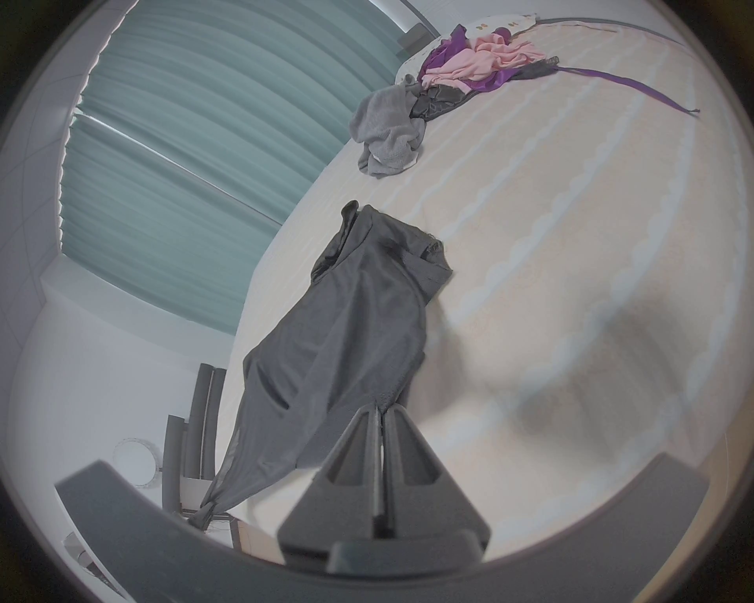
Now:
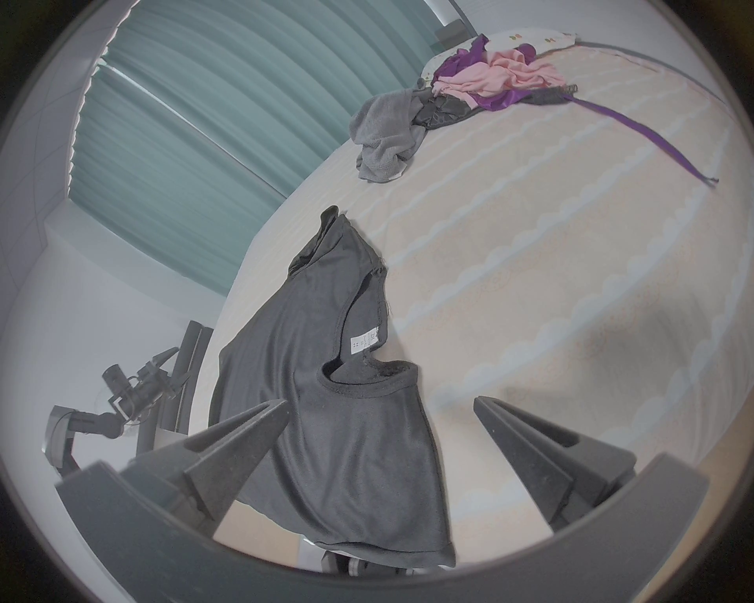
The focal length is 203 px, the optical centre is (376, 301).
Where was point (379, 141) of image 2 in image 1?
[388, 130]
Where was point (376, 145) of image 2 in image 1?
[386, 135]
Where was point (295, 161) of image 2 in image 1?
[284, 187]
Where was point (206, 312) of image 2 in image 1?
[216, 353]
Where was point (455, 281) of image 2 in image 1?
[531, 232]
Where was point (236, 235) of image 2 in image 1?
[236, 271]
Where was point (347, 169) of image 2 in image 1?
[347, 176]
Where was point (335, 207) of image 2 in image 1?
[354, 202]
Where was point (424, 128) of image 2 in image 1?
[423, 120]
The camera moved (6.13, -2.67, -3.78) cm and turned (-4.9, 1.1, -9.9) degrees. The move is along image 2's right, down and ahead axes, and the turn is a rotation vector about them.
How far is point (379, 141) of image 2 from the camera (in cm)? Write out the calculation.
In image 1: (388, 130)
Lens distortion: too large to triangulate
Depth: about 29.3 cm
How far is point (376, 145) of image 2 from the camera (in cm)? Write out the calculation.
In image 1: (386, 135)
Lens distortion: too large to triangulate
Depth: about 29.9 cm
